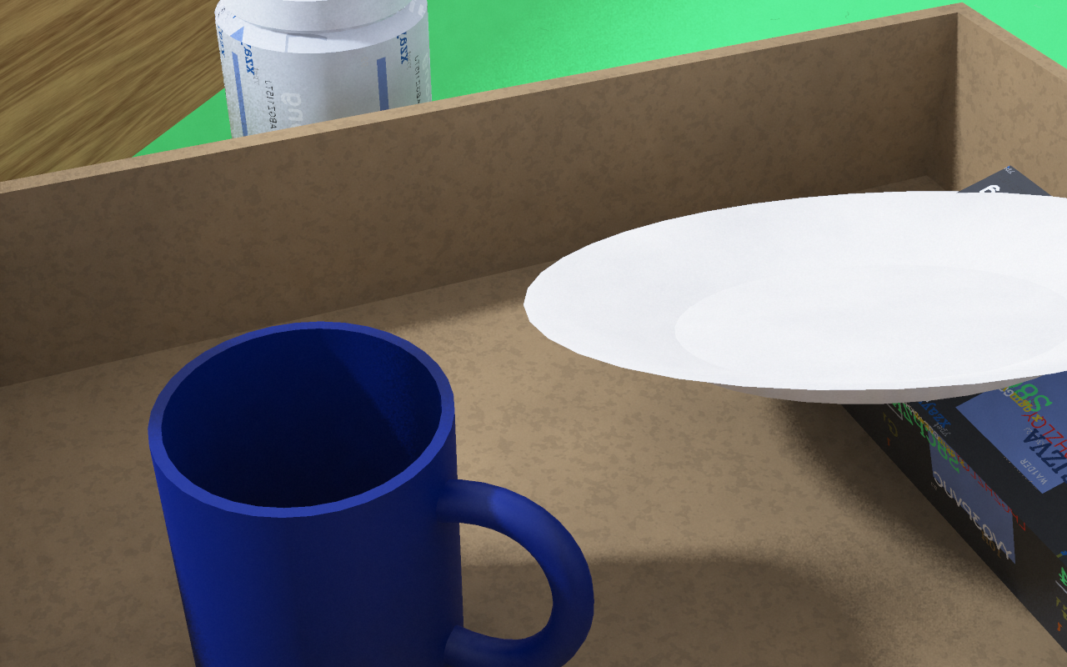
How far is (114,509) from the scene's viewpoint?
43.5cm

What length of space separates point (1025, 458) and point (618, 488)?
0.394ft

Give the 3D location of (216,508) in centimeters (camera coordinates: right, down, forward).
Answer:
(-6.8, 3.7, 30.8)

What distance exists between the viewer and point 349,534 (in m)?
0.312

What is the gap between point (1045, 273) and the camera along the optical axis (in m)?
0.418

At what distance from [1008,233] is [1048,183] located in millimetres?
93

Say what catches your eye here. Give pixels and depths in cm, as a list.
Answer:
- mug [351,553]: 31.6 cm

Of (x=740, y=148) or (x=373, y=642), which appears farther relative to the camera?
(x=740, y=148)

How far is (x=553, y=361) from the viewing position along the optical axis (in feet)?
1.618

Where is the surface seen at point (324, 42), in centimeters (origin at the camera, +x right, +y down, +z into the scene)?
(-7.3, -10.2, 50.3)

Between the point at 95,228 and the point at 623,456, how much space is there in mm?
184

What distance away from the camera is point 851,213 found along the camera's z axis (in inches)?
18.74

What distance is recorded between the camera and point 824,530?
16.84 inches

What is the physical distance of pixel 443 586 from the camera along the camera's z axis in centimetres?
34.7

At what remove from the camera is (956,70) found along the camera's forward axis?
1.836 feet

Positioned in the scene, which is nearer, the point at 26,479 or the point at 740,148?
the point at 26,479

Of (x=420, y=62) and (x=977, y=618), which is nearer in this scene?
(x=977, y=618)

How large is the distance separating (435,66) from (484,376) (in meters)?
0.241
